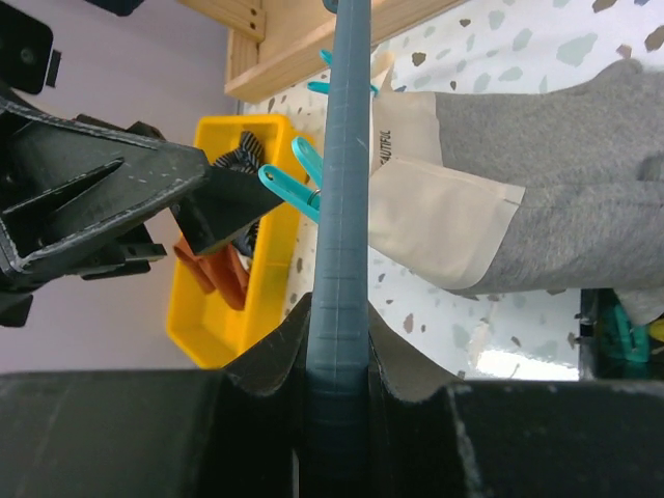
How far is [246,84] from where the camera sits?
1.939 feet

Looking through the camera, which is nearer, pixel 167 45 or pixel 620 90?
pixel 620 90

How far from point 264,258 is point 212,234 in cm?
25.5

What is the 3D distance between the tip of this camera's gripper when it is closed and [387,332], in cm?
4.7

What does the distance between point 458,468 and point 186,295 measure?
72.3 cm

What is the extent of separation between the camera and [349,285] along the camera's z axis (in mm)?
83

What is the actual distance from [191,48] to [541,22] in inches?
23.10

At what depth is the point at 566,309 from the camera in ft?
1.024

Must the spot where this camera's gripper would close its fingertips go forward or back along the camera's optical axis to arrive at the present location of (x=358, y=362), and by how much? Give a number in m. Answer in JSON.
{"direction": "back", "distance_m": 0.068}

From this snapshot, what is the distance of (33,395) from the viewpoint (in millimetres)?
33

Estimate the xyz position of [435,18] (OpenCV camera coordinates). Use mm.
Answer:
(98, -243, 415)

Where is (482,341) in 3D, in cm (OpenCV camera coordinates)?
(12.6, 7.6, 35.9)

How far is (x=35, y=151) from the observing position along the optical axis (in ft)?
0.548

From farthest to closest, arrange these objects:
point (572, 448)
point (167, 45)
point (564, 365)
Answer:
point (167, 45) → point (564, 365) → point (572, 448)

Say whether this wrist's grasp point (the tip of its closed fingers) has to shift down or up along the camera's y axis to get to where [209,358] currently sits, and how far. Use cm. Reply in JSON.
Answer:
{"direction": "down", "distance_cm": 13.8}

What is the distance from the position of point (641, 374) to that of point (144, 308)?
668 mm

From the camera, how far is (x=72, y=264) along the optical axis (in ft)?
0.555

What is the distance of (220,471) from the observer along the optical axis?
0.128 ft

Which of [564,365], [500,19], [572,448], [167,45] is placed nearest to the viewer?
[572,448]

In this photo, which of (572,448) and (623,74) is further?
(623,74)

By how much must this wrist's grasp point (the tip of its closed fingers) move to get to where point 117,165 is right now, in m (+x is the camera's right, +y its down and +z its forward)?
(-0.087, -0.054, 0.012)

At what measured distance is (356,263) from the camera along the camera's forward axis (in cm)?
8.4

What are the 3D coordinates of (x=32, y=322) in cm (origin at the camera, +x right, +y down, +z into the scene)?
(-43.2, 9.4, 56.6)

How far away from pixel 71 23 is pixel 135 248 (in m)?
0.550

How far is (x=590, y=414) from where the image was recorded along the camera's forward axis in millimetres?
32

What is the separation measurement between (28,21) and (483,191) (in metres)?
0.261

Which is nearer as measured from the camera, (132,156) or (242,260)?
(132,156)
